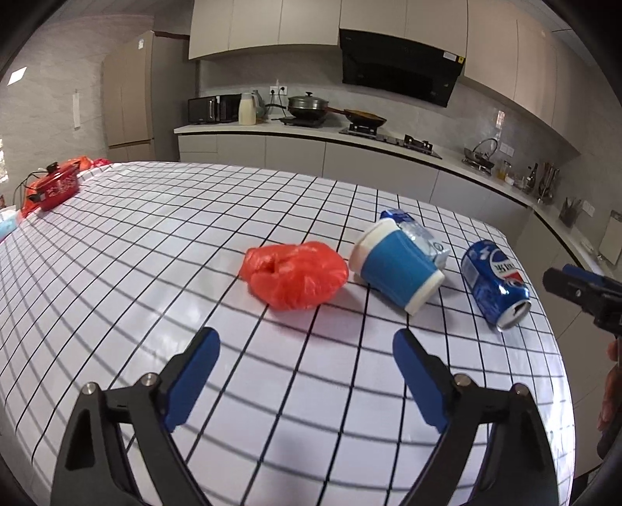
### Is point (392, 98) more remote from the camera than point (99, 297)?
Yes

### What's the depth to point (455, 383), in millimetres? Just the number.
65

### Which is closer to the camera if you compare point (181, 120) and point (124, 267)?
point (124, 267)

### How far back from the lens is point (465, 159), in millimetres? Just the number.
1438

